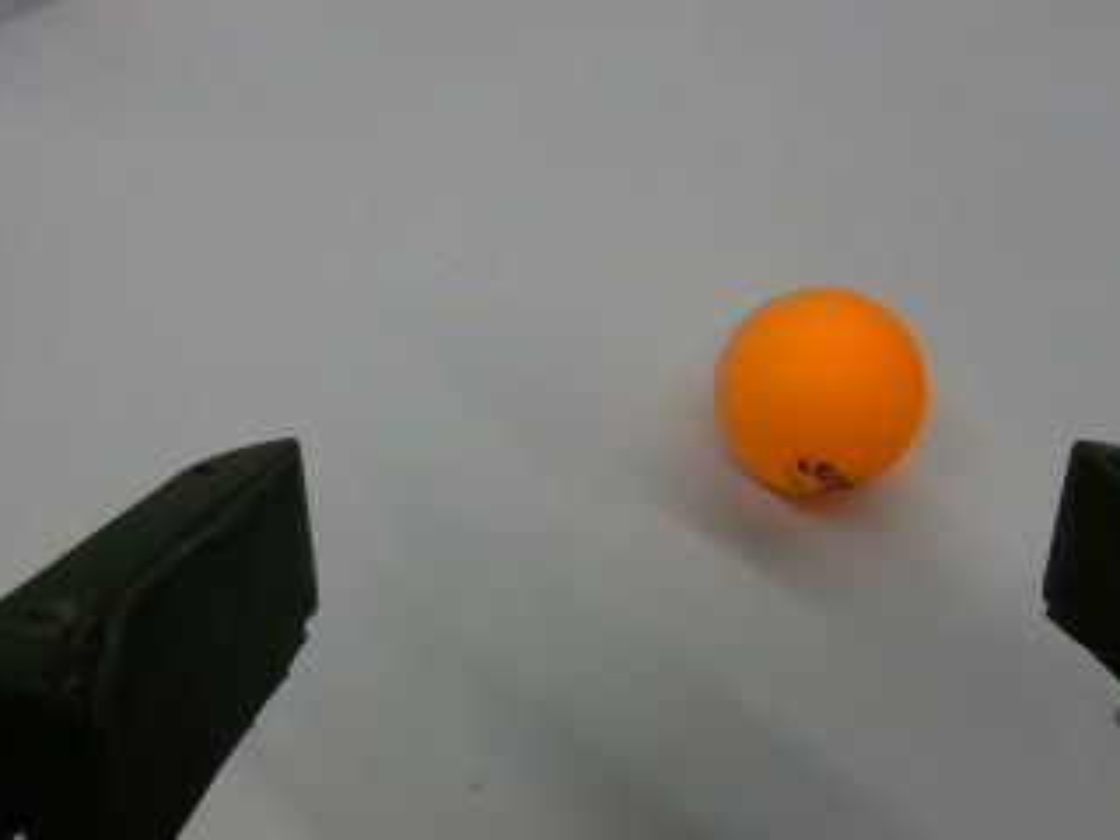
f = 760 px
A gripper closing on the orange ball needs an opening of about four centimetres.
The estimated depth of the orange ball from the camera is thirteen centimetres.
